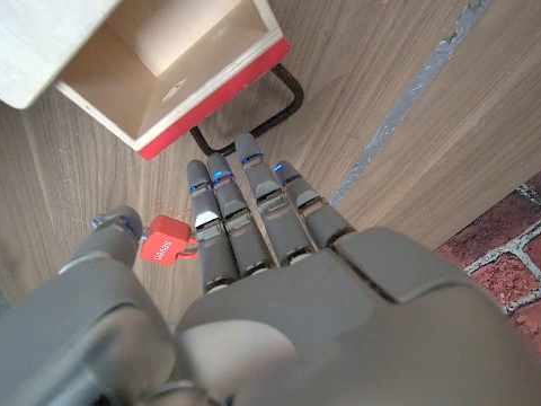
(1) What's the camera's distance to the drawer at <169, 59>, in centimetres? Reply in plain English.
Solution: Looking through the camera, the drawer at <169, 59> is about 21.4 centimetres away.
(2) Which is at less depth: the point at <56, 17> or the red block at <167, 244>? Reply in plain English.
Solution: Between the point at <56, 17> and the red block at <167, 244>, the one closer to the camera is the point at <56, 17>.
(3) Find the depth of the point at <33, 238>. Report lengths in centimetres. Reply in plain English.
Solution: From the viewpoint of this photo, the point at <33, 238> is 33.8 centimetres away.
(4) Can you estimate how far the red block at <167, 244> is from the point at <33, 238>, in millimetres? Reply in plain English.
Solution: The distance from the point at <33, 238> to the red block at <167, 244> is 192 millimetres.
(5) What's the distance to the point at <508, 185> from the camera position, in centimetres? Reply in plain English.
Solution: The distance from the camera to the point at <508, 185> is 38.4 centimetres.
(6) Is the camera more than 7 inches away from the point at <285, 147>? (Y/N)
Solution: Y
